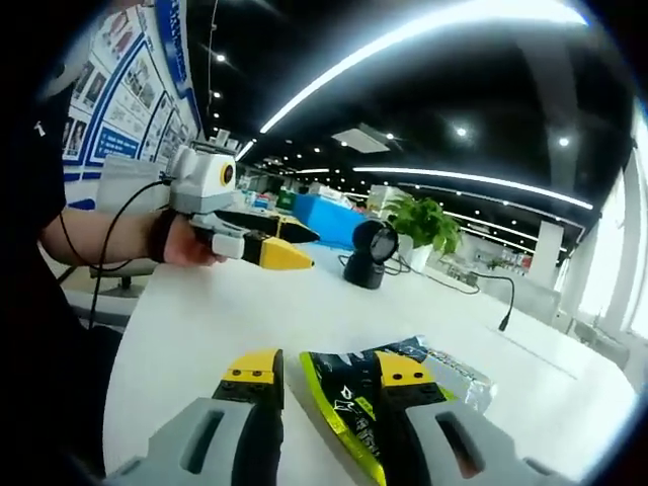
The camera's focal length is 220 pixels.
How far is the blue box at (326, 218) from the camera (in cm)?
74.8
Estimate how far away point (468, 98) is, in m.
1.81
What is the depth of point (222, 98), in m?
3.41
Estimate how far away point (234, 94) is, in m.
3.21
